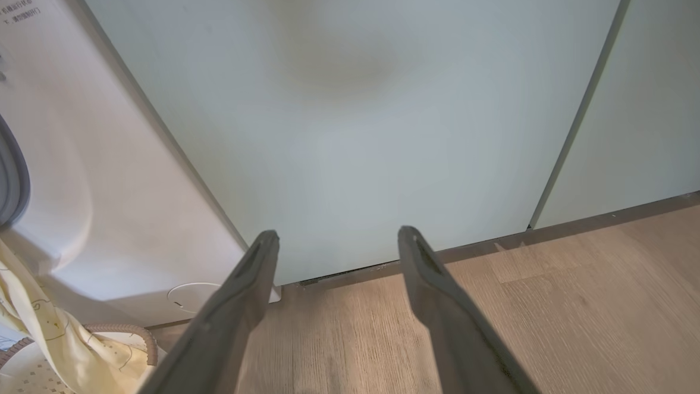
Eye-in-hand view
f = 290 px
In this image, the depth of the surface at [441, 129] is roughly 30.5 centimetres.
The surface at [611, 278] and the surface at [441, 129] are 44.5 centimetres apart.
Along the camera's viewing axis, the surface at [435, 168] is 34.3 centimetres out.
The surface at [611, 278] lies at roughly 49.0 centimetres from the camera.
